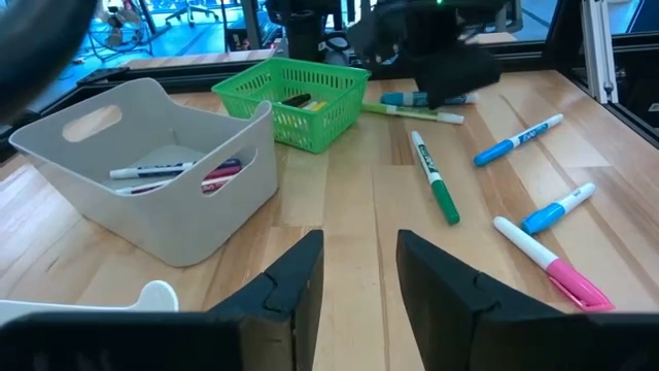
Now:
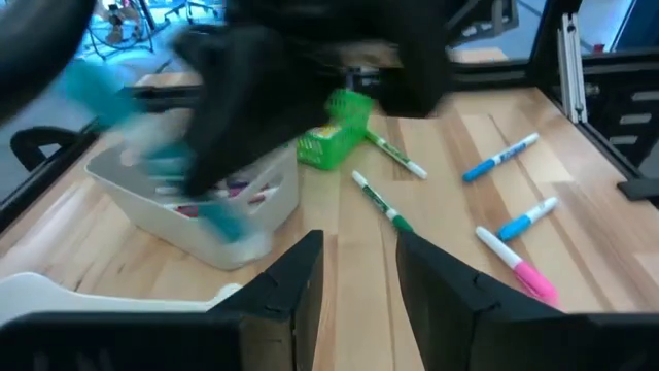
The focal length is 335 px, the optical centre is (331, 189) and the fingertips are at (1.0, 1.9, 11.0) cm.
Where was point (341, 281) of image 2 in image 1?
[327, 278]
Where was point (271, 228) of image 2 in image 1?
[241, 217]
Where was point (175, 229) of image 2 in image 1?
[124, 217]
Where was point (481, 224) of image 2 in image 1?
[500, 214]
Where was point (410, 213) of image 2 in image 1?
[411, 202]
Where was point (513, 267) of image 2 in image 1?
[544, 265]
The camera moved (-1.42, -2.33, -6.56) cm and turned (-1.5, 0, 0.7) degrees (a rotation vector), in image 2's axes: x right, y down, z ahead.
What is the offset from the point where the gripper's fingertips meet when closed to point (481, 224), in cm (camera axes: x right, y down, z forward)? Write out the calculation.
Match in image 1: (500, 214)
Lens distortion: small
With the camera's turn undone = (500, 214) rotated by (1.5, 0, -0.7) degrees = (500, 203)
Parallax in y = 203 - 224 = -21 px
Pixels from centre = 203 - 189 = 14 px
Depth = (focal length × move down - pixels from centre × move ahead) / parallax = (335 × (-2.33) - 14 × (-6.56)) / (-21) = (-780.55 - (-91.84)) / (-21) = -688.71 / (-21) = 32.8 cm
Right of the camera = (x - centre x) × depth / focal length = (481 - 331) × 32.8 / 335 = 14.7 cm
Down from the camera = (y - centre y) × depth / focal length = (224 - 189) × 32.8 / 335 = 3.4 cm
Offset = (right, down, depth) - fingertips = (14.7, 3.4, 32.8) - (1.0, 1.9, 11.0) = (13.7, 1.5, 21.8) cm
Between the fingers? no
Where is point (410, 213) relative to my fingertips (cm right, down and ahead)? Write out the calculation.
Match in image 1: (411, 202)
Lens distortion: small
With the camera's turn undone = (411, 202) rotated by (1.5, 0, -0.7) degrees = (411, 192)
Parallax in y = 192 - 213 = -21 px
Pixels from centre = 192 - 189 = 3 px
Depth = (focal length × move down - pixels from centre × move ahead) / parallax = (335 × (-2.33) - 3 × (-6.56)) / (-21) = (-780.55 - (-19.68)) / (-21) = -760.87 / (-21) = 36.2 cm
Right of the camera = (x - centre x) × depth / focal length = (410 - 331) × 36.2 / 335 = 8.5 cm
Down from the camera = (y - centre y) × depth / focal length = (213 - 189) × 36.2 / 335 = 2.6 cm
Offset = (right, down, depth) - fingertips = (8.5, 2.6, 36.2) - (1.0, 1.9, 11.0) = (7.5, 0.7, 25.2) cm
Between the fingers? no
